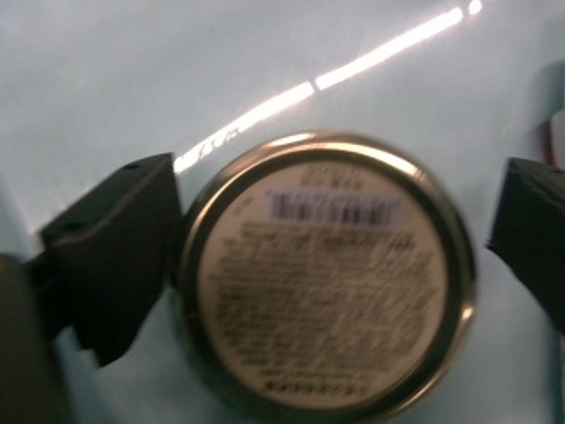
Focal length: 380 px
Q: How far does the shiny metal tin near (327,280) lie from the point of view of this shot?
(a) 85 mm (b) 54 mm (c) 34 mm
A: (a)
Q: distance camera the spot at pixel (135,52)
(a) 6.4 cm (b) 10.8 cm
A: (b)
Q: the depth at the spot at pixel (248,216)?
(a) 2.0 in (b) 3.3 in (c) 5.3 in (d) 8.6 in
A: (b)
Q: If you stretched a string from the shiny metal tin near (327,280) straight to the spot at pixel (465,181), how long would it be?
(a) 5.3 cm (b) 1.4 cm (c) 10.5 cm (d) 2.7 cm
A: (a)
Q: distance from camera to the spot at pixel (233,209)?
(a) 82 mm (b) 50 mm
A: (a)
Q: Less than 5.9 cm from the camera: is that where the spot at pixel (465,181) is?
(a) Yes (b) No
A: (b)
